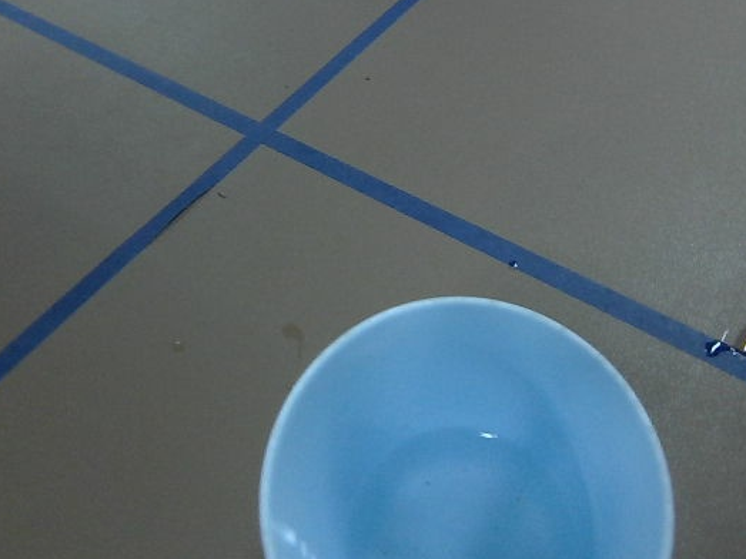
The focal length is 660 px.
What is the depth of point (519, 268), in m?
0.251
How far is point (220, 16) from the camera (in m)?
0.370
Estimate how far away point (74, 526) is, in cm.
20.4
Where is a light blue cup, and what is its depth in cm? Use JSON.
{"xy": [458, 431], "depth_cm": 18.7}
